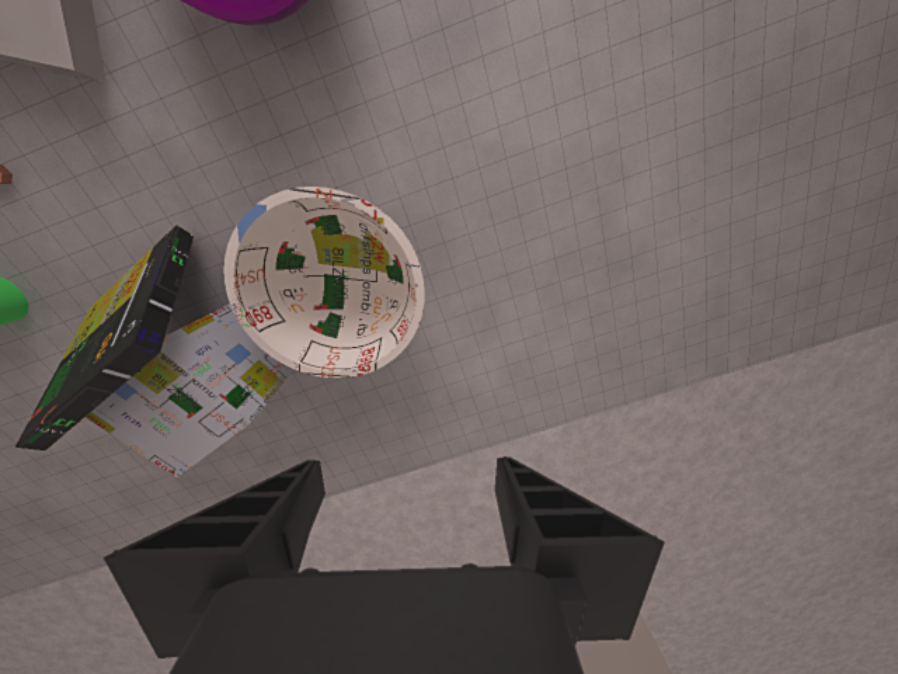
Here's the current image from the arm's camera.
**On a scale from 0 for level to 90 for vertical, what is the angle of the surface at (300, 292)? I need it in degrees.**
47

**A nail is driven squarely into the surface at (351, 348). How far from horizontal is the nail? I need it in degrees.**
24

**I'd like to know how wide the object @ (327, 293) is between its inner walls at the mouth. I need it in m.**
0.090

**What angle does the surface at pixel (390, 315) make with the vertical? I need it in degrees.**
35

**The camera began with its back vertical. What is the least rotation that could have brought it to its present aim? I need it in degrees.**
67

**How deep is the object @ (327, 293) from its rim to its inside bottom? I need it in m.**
0.047

